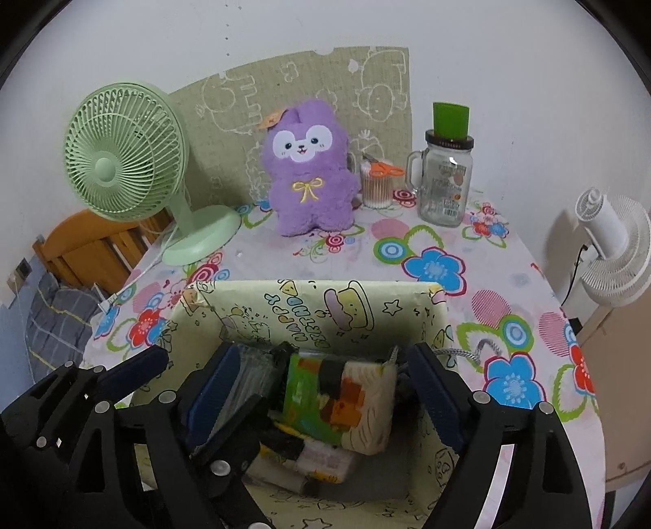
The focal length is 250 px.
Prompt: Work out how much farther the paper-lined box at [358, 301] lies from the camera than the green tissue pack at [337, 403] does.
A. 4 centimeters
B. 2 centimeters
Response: A

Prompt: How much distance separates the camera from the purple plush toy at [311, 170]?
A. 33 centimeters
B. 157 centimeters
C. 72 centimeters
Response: A

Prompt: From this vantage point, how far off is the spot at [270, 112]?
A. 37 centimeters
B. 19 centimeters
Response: A

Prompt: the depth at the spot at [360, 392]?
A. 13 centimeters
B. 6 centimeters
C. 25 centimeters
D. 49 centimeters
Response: A

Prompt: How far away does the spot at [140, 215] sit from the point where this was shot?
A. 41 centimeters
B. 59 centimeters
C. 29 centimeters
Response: C

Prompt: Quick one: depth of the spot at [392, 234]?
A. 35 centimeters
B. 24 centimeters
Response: A

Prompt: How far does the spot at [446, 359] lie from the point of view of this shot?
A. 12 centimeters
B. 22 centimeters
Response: A

